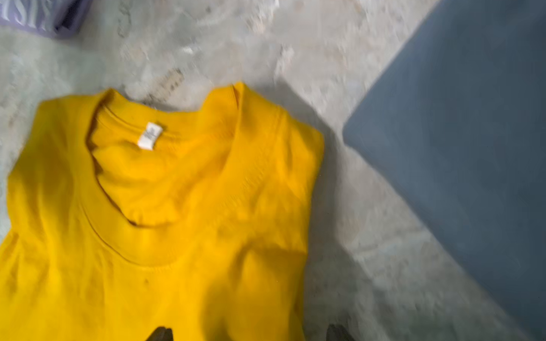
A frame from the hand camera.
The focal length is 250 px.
Measure how far point (344,186) and point (437,315) are from each other.
A: 6.1 centimetres
B: 2.9 centimetres
=> A
Less than 20 centimetres between the lens and point (344,186)?
A: Yes
B: No
=> A
Which object lies further away from the lens, point (135,137) or point (437,315)?
A: point (135,137)
B: point (437,315)
=> A
Taking depth into account, what's the distance between point (335,104) and point (135,137)?
A: 29.6 centimetres
B: 6.2 centimetres
C: 13.5 centimetres
=> C
I'd like to know the distance between point (504,194) and point (39,14).
A: 52.2 centimetres
B: 37.0 centimetres
=> B
Which has the lower depth value, point (504,194) or point (101,332)?
A: point (504,194)
B: point (101,332)
=> A
What distance separates point (39,14) from the camera?
A: 21.6 centimetres
B: 10.5 centimetres
=> A
Quick one: depth of point (335,104)?
A: 13.9 centimetres
B: 3.9 centimetres
C: 7.3 centimetres
=> A
